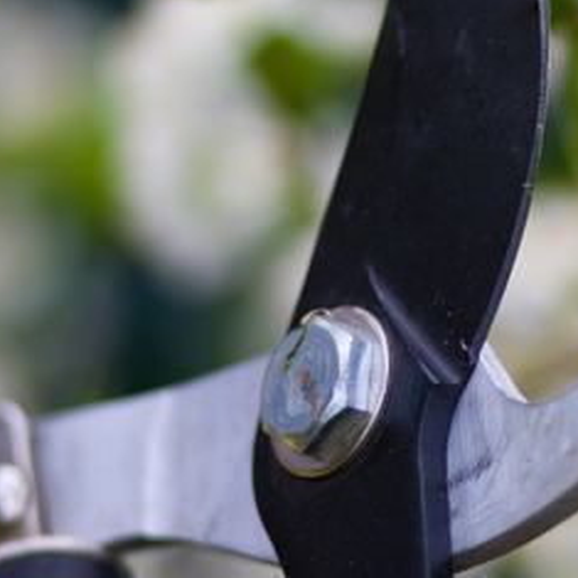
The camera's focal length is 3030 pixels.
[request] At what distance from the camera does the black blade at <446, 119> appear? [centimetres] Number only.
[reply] 30.0
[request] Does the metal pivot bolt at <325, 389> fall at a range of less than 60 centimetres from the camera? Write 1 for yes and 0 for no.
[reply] 1
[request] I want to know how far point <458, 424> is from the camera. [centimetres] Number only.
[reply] 29.6
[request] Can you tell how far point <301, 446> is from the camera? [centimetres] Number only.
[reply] 30.2
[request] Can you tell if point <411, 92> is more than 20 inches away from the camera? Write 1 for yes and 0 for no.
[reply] 0
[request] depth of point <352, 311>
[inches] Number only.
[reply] 12.0
